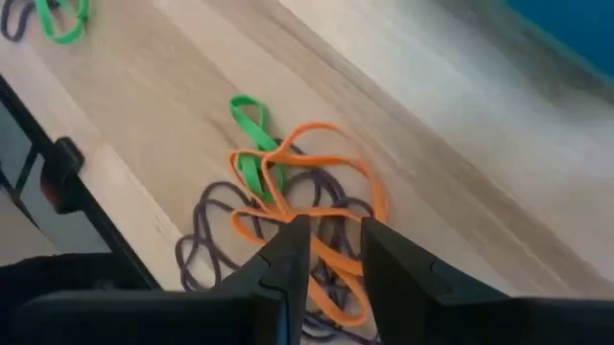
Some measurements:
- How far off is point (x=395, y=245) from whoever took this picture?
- 8.1 cm
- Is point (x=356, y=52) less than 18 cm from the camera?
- yep
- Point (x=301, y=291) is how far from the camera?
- 7.9 cm
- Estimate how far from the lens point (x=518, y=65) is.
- 11.4 cm
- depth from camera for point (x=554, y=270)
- 11.6 cm
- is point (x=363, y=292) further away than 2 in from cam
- yep
